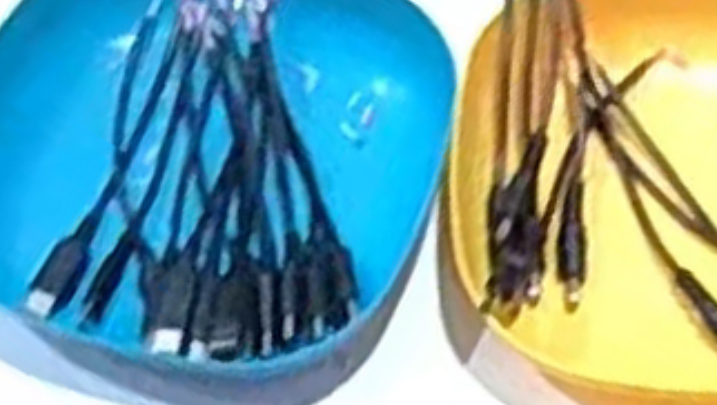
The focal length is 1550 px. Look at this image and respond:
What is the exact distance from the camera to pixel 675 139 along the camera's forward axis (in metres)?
0.467

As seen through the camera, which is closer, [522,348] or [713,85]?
[522,348]

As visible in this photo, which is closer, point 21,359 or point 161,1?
point 21,359

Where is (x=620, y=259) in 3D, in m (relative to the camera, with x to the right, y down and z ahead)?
(0.075, 0.016, 0.444)

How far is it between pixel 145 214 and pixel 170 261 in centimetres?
2.2

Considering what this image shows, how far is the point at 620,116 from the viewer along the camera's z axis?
0.463 m

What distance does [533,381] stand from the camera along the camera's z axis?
42.9 cm

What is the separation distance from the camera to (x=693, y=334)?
0.429 metres

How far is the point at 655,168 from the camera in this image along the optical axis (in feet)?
1.493

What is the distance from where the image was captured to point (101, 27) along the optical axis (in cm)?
48.0

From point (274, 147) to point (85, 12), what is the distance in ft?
0.240

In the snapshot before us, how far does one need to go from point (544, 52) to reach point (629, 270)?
71 mm

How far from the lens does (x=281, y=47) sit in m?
0.486

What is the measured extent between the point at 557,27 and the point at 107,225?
0.480ft

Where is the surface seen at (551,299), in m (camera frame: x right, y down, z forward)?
(0.055, 0.027, 0.438)

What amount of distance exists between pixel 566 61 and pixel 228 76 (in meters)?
0.104

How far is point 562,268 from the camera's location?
443 millimetres

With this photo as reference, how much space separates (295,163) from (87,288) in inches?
2.83

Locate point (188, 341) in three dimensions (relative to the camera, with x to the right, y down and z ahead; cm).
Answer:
(-4.6, 3.7, 42.0)

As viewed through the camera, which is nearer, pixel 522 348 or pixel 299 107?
pixel 522 348

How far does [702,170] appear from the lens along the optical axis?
0.462m
